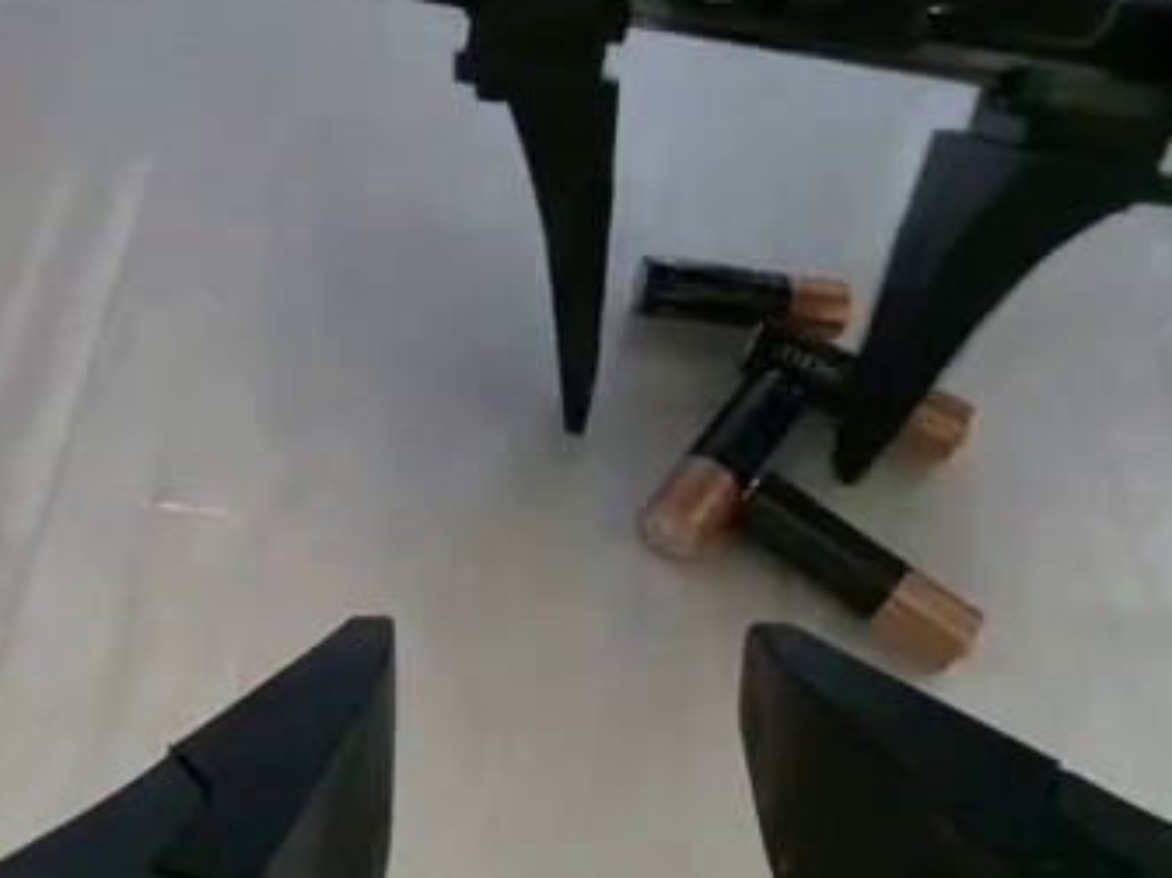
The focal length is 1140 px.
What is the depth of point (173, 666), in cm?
19.4
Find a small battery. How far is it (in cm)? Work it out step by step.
Location: (925, 624)
Edge pixels: (742, 499), (968, 652)
Size in pixels = √((968 - 742)² + (652 - 499)²) = 273 px
True size ≈ 4.9 cm
Depth = focal length × true size / size in pixels = 1140 × 4.9 / 273 = 20.5 cm
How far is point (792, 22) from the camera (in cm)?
19.5
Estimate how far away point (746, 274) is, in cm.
25.6
